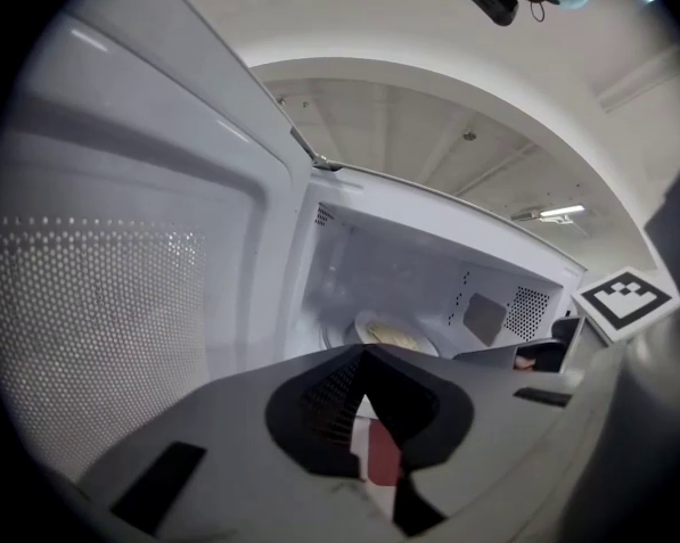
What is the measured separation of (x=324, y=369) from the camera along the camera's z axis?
7.8cm

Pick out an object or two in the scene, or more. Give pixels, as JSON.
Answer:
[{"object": "plate", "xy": [394, 334]}]

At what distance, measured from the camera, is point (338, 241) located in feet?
1.13

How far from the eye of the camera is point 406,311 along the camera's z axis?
385 millimetres

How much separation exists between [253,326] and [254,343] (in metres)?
0.02

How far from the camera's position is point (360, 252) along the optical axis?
0.38m

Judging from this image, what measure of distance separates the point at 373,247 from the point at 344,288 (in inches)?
4.57

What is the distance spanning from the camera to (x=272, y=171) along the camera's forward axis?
3.06 inches

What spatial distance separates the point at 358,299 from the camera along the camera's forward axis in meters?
0.40

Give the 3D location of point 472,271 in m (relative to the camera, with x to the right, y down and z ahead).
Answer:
(0.281, 0.003, 0.306)

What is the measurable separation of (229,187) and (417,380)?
0.379 ft

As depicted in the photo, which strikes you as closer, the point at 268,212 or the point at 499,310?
the point at 268,212

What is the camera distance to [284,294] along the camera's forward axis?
0.14m

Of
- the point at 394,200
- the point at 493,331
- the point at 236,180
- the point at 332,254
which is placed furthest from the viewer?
the point at 332,254

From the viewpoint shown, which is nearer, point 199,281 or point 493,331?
point 199,281

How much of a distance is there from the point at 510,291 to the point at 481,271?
0.316 ft

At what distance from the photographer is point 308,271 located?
16.5 cm

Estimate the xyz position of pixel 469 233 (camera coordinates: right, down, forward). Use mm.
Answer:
(103, -29, 112)
